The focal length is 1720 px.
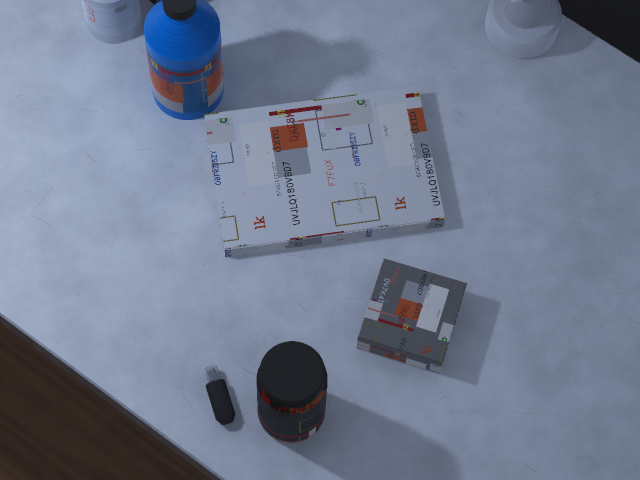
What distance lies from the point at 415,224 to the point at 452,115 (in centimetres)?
12.9

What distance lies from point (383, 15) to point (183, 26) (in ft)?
0.843

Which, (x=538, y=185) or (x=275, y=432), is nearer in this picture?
(x=275, y=432)

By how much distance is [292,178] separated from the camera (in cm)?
161.3

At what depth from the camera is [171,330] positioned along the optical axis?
156.8 centimetres

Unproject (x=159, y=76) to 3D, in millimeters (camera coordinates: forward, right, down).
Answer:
(1590, -148, -151)

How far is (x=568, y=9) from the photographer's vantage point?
79.95 inches

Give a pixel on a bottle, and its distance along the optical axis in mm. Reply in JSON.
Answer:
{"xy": [184, 57], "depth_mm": 1545}

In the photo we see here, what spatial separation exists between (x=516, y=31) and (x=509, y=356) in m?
0.322

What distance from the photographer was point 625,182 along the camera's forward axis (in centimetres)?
163.8

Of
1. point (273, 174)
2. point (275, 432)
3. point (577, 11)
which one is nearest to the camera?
point (275, 432)

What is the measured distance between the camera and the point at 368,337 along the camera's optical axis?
5.047ft

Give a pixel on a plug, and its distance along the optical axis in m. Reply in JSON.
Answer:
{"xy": [219, 396], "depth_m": 1.529}

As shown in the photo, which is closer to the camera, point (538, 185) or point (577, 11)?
point (538, 185)

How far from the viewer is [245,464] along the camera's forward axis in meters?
1.520

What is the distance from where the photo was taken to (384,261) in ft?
5.143

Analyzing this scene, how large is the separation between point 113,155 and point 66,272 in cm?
12.6

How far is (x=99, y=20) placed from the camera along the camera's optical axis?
1.646 metres

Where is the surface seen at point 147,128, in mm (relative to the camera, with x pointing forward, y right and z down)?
(1649, -165, -107)
